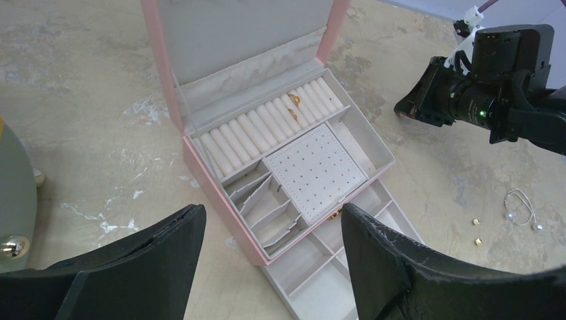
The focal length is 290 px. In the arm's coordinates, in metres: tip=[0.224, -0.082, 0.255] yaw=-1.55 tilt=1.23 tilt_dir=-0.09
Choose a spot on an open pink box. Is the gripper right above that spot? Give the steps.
Open pink box: pixel (220, 203)
Going straight down, the gripper lands at: (223, 250)
Offset right in the picture ≈ -0.012 m
Offset up in the picture ≈ 0.047 m
Picture right, in the arm's axes = (cos(yaw), sin(yaw)) = (cos(-1.55), sin(-1.55)) = (0.021, -1.000)
Picture up, in the arm's axes = (-sin(yaw), cos(yaw)) = (1.000, 0.021)
Move = offset right × picture right + offset up × picture up = -0.012 × (0.021, -1.000) + 0.047 × (1.000, 0.021) = (0.047, 0.013) m
New position = tip + move = (0.224, -0.082) + (0.047, 0.013) = (0.271, -0.069) m
Length of the move = √(0.047² + 0.013²) = 0.049 m
Lined up (within 0.02 m)? 0.049 ≥ 0.02, so no
